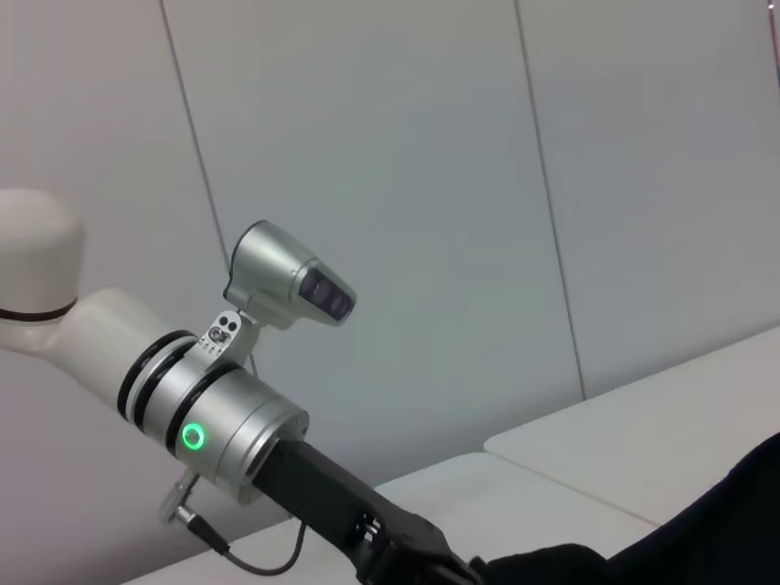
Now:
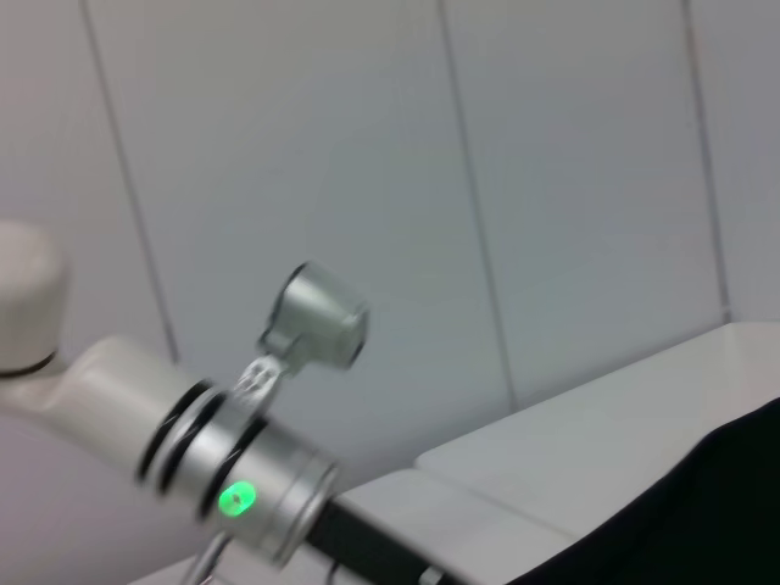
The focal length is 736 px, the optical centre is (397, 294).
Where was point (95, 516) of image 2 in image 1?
[166, 484]
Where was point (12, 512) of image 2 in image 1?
[87, 477]
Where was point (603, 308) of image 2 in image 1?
[682, 297]
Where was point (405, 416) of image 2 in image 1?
[472, 399]
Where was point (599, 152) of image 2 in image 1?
[682, 133]
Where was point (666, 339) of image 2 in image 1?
[746, 331]
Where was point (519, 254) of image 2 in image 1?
[595, 237]
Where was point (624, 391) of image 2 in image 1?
[703, 383]
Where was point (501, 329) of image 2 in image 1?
[574, 314]
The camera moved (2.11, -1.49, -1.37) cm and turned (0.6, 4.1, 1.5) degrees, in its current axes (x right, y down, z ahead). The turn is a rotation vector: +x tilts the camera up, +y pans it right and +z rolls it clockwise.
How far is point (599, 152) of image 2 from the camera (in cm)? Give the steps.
Match in image 1: (682, 133)
Lens distortion: small
With the camera's turn undone = (682, 133) rotated by (-0.6, -4.1, -1.5) degrees = (618, 138)
Shift in x = 618 - 599 = 19 px
Pixels from centre = 618 - 397 = 221 px
Depth = (focal length * move right - pixels from centre * move ahead) / shift = (736 * 2.11 - 221 * (-1.37)) / 19 = (1552.96 - (-302.77)) / 19 = 1855.73 / 19 = 97.7 cm
